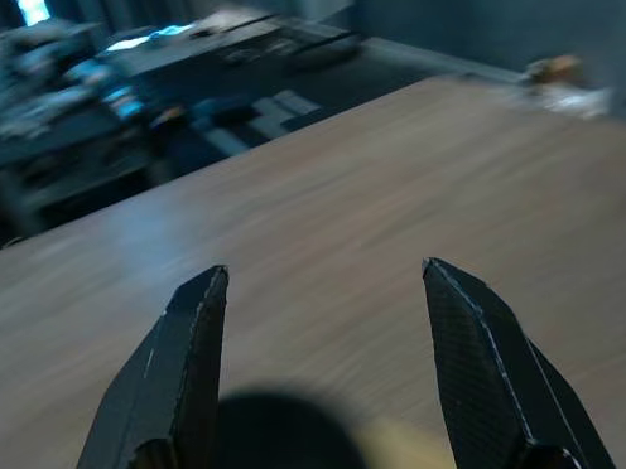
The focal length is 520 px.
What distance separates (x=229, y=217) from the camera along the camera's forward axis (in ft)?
1.560

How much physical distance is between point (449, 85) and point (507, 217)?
12.72 inches

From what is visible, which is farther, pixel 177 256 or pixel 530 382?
pixel 177 256

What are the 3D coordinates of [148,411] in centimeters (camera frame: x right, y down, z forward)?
(-2.2, 2.3, 6.9)

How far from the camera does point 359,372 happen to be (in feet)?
1.025

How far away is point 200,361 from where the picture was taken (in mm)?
80

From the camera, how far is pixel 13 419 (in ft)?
1.050

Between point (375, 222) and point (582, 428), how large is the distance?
0.368 meters

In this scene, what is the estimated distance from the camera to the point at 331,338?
339 millimetres

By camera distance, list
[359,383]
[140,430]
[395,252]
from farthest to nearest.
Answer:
[395,252]
[359,383]
[140,430]

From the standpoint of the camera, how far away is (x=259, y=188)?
51.3 centimetres

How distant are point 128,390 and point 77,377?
30.8 cm

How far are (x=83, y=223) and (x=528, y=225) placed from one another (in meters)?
0.404

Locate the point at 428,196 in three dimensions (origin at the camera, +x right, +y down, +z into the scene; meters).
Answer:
(0.099, -0.034, 0.457)

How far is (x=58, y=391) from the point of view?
1.096 ft

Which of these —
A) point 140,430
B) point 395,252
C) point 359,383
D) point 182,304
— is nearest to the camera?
point 140,430

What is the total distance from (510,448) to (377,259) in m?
0.326

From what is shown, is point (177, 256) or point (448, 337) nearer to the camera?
point (448, 337)

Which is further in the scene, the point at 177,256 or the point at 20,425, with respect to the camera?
the point at 177,256

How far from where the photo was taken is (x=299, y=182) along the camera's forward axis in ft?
1.675

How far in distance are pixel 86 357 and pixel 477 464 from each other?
0.335 m

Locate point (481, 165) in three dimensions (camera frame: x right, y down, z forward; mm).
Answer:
(152, -63, 481)

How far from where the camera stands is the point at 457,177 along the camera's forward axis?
47.4cm
